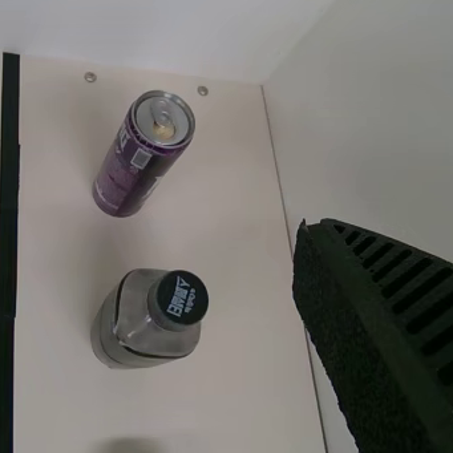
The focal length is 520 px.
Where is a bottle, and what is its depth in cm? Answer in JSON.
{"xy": [145, 326], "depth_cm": 37.1}
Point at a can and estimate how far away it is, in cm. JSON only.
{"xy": [157, 129], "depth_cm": 42.1}
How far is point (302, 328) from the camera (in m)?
0.562
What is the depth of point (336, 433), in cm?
51.4
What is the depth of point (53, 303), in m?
0.491
